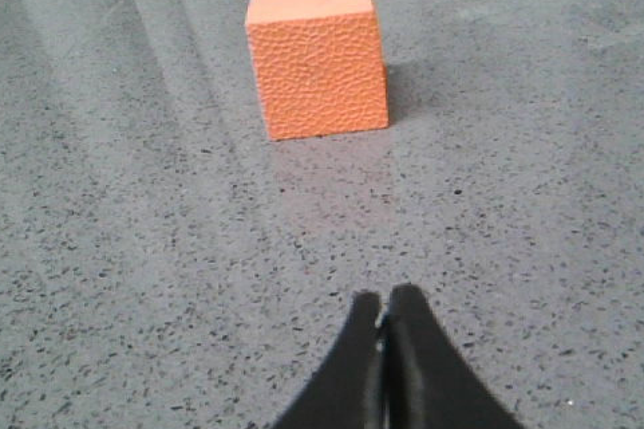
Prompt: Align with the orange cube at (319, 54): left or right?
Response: left

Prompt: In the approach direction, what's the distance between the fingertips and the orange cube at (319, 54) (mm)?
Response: about 198 millimetres

